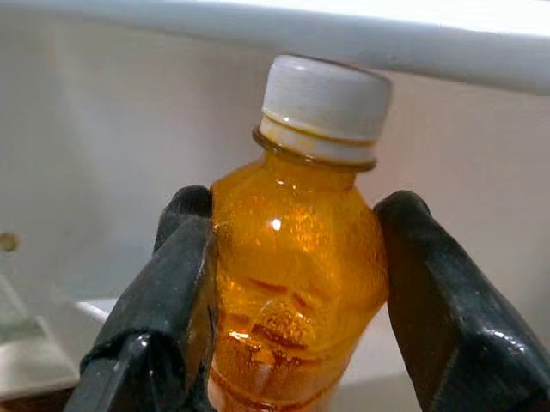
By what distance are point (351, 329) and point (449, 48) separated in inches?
2.48

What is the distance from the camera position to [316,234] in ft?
0.249

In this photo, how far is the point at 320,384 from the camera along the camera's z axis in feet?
0.305

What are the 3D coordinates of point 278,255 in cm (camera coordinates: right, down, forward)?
(0.1, 1.2, 7.6)

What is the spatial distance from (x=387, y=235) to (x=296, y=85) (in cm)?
4.3

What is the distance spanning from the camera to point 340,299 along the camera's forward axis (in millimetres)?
77

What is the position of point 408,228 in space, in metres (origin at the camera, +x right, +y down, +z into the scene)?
(0.030, 0.006, 0.077)

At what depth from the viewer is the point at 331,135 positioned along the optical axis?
68 mm

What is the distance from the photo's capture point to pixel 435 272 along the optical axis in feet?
0.210

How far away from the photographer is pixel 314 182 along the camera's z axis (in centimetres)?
7.5

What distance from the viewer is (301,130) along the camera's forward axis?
6.8 cm

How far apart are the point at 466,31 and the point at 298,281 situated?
0.058 meters

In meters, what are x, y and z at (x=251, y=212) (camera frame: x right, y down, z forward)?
(-0.005, 0.003, 0.079)

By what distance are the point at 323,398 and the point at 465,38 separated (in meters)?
0.096

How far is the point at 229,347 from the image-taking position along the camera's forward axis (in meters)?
0.086

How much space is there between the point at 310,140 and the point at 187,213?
3.6 centimetres

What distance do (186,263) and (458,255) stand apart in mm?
52

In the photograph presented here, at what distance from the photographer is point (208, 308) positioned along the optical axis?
7.3 centimetres
